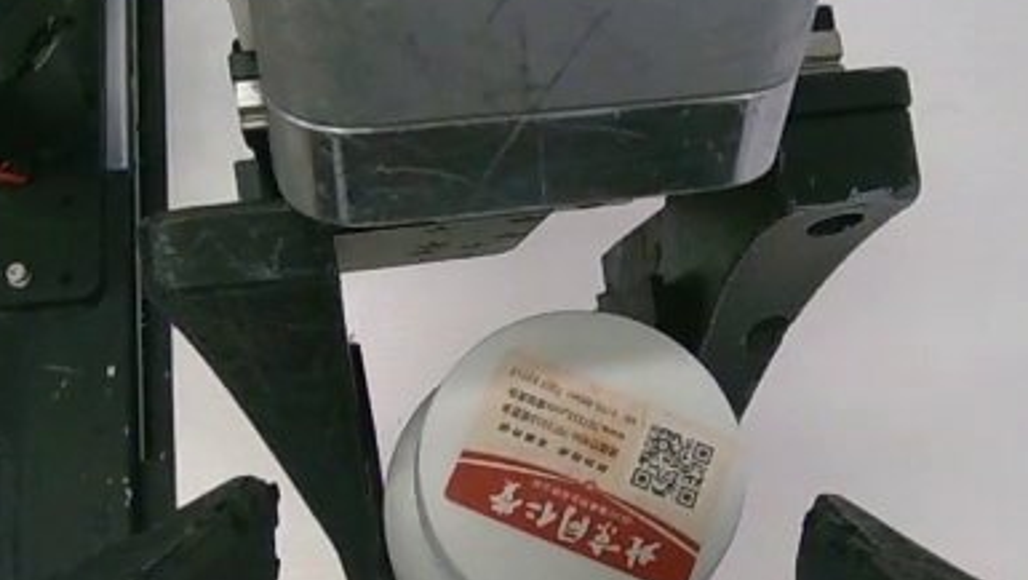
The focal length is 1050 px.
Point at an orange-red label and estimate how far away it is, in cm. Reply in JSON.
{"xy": [610, 479], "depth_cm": 12.3}
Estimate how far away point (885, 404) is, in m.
0.495
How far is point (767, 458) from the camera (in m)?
0.483
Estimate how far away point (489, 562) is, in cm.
12.0
